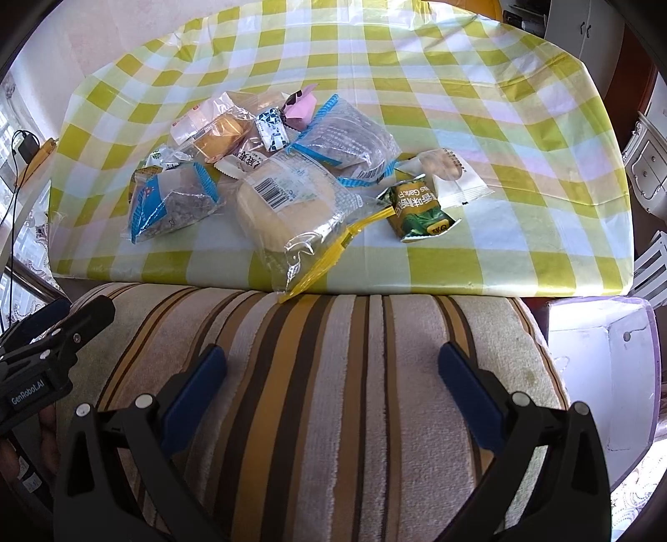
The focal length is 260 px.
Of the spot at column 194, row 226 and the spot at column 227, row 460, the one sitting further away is the spot at column 194, row 226.
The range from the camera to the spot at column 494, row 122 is 25.9 centimetres.
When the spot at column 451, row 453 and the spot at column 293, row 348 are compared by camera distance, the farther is the spot at column 293, row 348.
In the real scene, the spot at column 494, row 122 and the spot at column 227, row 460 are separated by 43.0 centimetres, point to point.
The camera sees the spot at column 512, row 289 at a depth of 16.3 centimetres.
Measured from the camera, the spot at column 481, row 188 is 18.7 centimetres away.
